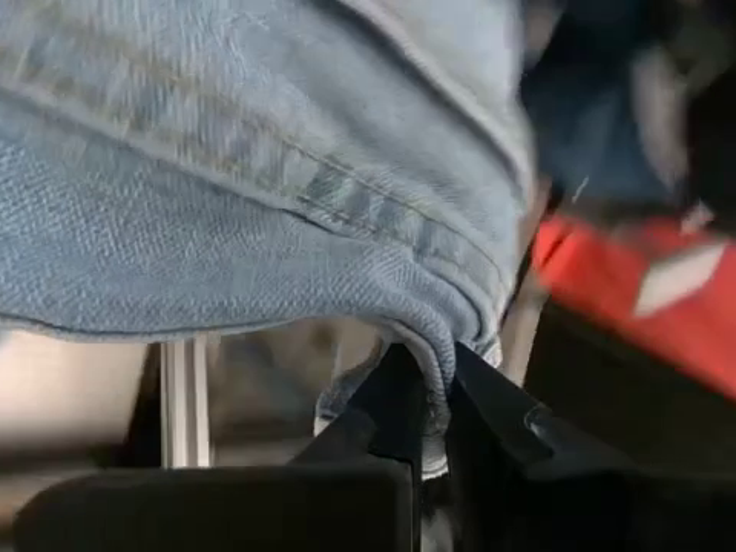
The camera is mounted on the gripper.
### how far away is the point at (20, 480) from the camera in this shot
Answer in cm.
Approx. 29.7 centimetres

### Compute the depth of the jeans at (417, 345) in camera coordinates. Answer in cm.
Approx. 9.6 centimetres

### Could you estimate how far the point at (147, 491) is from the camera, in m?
Approx. 0.035 metres

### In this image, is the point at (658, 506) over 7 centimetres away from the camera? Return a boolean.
False

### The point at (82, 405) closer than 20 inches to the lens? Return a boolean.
True

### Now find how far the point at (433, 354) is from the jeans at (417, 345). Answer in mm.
Approx. 4 millimetres

